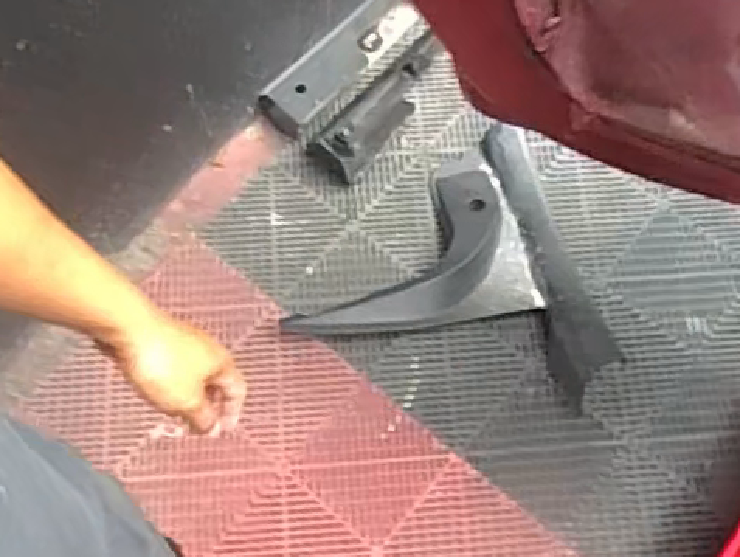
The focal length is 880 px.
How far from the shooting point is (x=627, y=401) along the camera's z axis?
4.898 feet

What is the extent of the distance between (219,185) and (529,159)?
59.3cm

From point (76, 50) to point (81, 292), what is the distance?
2.524 ft

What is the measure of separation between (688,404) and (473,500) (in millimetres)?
409

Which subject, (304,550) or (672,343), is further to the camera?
(672,343)

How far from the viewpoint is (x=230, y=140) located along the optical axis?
1.72 metres

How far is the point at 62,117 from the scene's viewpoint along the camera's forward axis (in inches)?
51.91

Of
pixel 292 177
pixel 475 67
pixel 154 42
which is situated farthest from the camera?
pixel 292 177

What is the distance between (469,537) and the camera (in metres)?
1.40

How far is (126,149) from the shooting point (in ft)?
4.77

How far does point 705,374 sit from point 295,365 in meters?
0.71

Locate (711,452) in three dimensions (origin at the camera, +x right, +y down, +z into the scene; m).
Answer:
(0.568, 0.289, 1.452)

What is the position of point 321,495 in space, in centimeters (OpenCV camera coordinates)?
(-7.8, 35.2, 141.8)

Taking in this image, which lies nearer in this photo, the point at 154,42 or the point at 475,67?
the point at 475,67

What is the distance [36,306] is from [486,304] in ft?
3.25

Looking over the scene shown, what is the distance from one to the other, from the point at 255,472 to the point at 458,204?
0.59 m

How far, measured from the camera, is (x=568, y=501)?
1424 mm

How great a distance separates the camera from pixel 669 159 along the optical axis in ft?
3.58

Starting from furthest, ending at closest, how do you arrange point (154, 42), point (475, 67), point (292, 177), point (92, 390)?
1. point (292, 177)
2. point (92, 390)
3. point (154, 42)
4. point (475, 67)

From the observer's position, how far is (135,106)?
141.6 cm

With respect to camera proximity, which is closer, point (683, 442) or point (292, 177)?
point (683, 442)

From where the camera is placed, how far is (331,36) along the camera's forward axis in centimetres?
173.0

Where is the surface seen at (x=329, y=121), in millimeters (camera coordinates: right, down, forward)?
(-80, -310, 1733)
